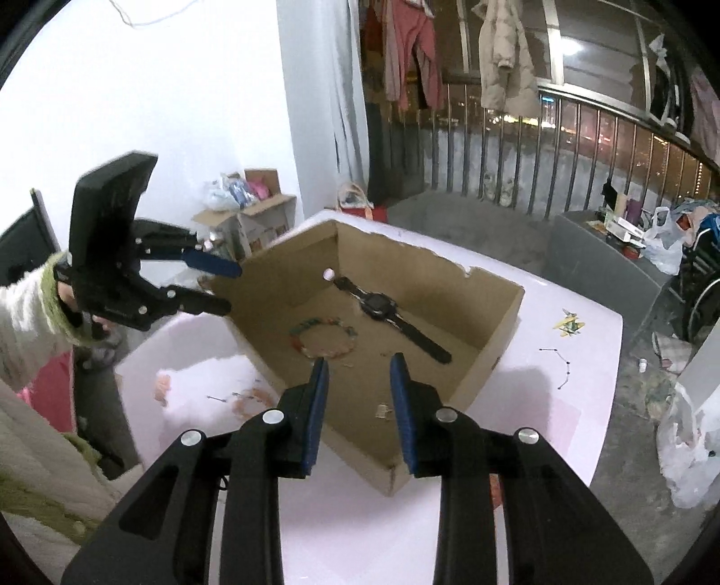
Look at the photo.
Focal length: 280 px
[request] Could you estimate how far the spot at 508,110 is from the camera?
(1) 28 cm
(2) 230 cm
(3) 114 cm
(4) 57 cm
[reply] 3
[request] Could you estimate how far the spot at 499,287 is from the camera?
(1) 26 cm
(2) 273 cm
(3) 58 cm
(4) 125 cm
[reply] 1
[request] Could you estimate how far the spot at 135,386 is from the camera?
(1) 32 cm
(2) 50 cm
[reply] 1
[request] Could you estimate how far the spot at 352,180 is from the camera?
(1) 17 cm
(2) 141 cm
(3) 34 cm
(4) 70 cm
[reply] 2
[request] Could you estimate how far the spot at 195,108 is from the camera?
(1) 39 cm
(2) 108 cm
(3) 65 cm
(4) 180 cm
[reply] 2
[request] Could you estimate how far the spot at 249,151 is from the camera?
(1) 86 cm
(2) 136 cm
[reply] 2
[request] I want to know how far the spot at 299,175 is from the camera.
(1) 125 cm
(2) 259 cm
[reply] 1
[request] What is the Euclidean distance between the spot at 195,108 and the spot at 249,151?
(1) 45 cm
(2) 26 cm
[reply] 1
